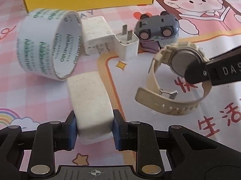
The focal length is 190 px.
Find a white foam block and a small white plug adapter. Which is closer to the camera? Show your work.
White foam block: pixel (91, 104), depth: about 13.8 cm
Small white plug adapter: pixel (128, 45), depth: about 23.2 cm
Depths: 13.8 < 23.2
Answer: white foam block
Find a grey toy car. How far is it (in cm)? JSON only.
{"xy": [158, 29], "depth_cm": 22.7}
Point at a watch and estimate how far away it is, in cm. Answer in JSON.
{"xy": [167, 107], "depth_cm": 16.3}
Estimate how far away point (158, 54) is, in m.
0.187
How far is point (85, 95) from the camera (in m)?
0.144
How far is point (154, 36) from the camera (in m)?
0.232
